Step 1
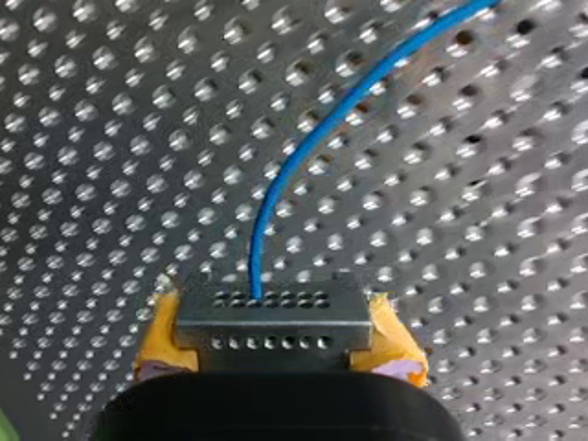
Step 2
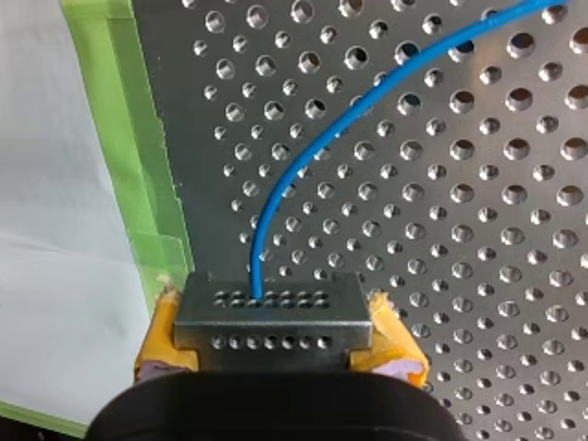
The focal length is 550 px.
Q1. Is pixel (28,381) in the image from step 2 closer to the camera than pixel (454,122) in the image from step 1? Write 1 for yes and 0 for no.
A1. 0

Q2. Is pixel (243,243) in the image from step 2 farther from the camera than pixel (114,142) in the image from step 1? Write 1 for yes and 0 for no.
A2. 1

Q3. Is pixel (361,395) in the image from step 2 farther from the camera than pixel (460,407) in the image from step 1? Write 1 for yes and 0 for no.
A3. 0

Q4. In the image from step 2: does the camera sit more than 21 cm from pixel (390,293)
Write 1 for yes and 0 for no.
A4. 1

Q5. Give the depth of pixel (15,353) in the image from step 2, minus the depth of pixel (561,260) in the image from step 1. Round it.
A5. 23 cm

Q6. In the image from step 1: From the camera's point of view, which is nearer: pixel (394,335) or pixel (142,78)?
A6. pixel (394,335)

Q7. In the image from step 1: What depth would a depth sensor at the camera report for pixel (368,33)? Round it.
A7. 21 cm

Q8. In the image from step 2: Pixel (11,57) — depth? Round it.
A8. 30 cm

